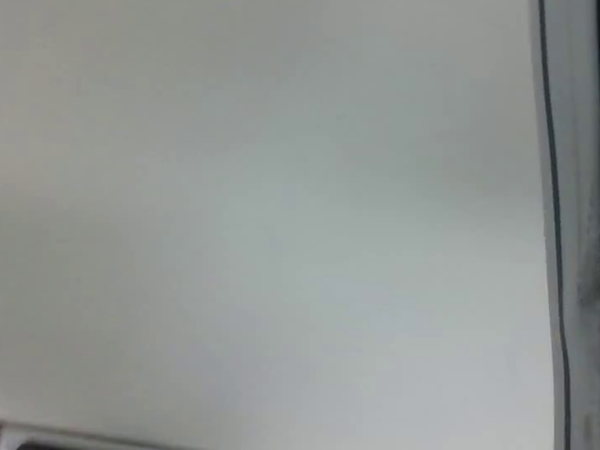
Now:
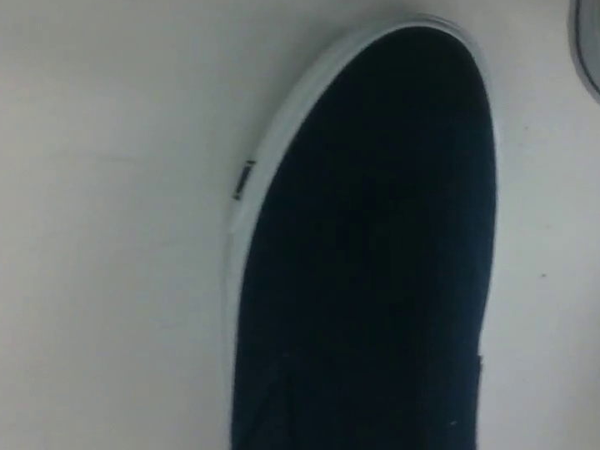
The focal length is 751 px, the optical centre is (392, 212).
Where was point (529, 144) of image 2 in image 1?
out of view
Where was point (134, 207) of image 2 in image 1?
out of view
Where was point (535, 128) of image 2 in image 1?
out of view
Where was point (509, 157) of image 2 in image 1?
out of view
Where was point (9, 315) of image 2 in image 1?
out of view
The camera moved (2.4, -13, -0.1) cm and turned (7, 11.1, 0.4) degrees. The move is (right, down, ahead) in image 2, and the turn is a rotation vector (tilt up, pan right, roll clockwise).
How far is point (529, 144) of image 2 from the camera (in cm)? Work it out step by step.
Match in image 1: out of view, so can't triangulate
Depth ≈ 32.6 cm
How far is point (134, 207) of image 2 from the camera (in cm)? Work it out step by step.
Match in image 1: out of view, so can't triangulate
Depth ≈ 27.6 cm
